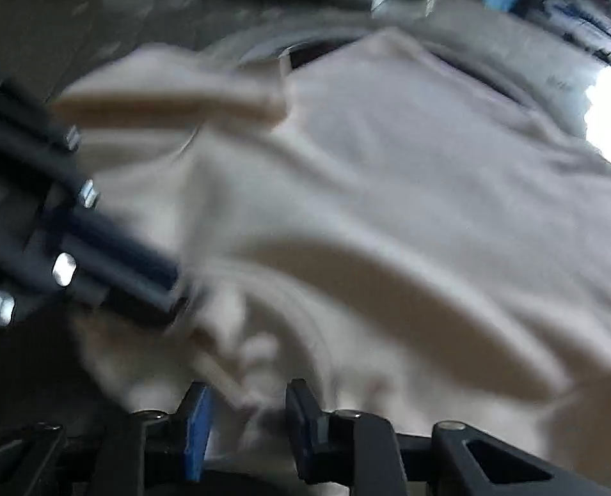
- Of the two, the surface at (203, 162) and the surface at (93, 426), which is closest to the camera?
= surface at (93, 426)
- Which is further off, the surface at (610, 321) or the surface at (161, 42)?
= surface at (161, 42)
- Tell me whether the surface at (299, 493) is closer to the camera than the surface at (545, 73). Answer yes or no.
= yes
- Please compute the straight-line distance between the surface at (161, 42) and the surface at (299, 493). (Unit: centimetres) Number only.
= 38.4
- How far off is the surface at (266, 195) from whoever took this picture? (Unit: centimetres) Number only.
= 24.4
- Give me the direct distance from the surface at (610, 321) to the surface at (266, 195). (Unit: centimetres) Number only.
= 20.0
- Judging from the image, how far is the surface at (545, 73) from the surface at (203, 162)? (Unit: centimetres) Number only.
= 39.3
